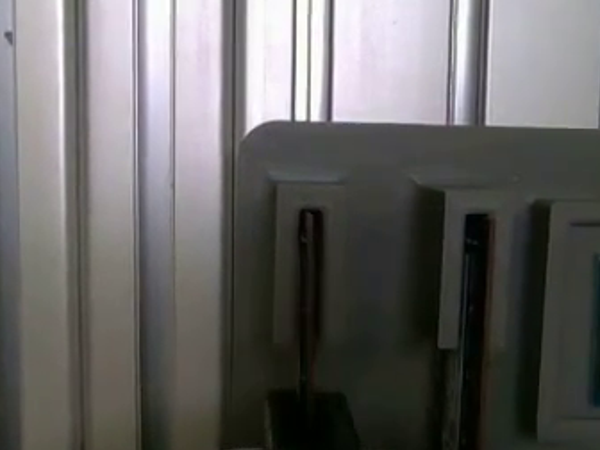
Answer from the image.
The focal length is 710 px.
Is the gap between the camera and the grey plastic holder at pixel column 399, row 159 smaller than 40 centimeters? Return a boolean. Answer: true
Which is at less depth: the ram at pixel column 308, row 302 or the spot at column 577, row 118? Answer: the ram at pixel column 308, row 302
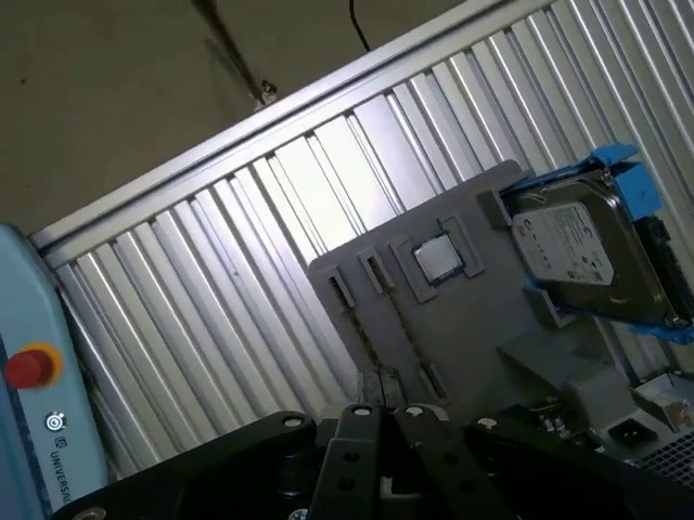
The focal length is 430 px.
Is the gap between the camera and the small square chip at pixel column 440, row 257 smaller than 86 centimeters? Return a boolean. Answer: true
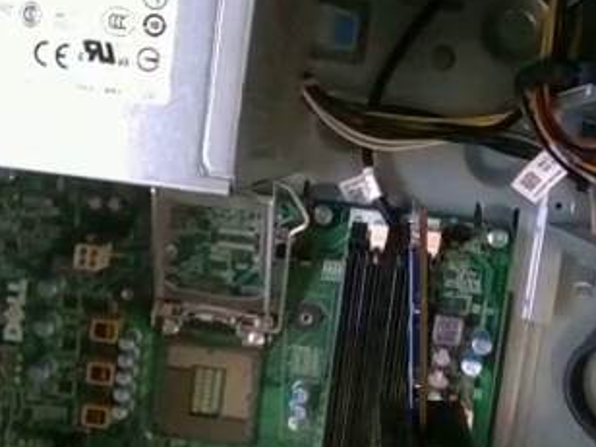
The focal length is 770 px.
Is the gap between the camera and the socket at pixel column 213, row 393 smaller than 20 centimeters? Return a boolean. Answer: false
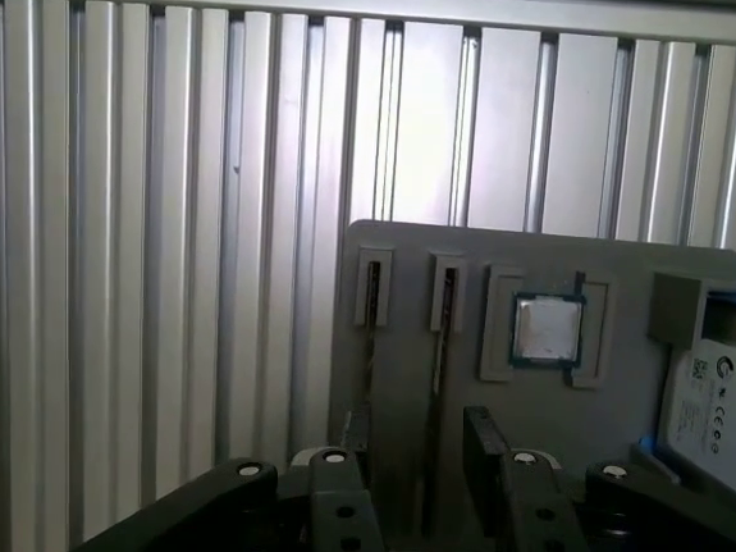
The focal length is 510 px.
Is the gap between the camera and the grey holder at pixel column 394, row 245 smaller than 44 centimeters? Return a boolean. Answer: true
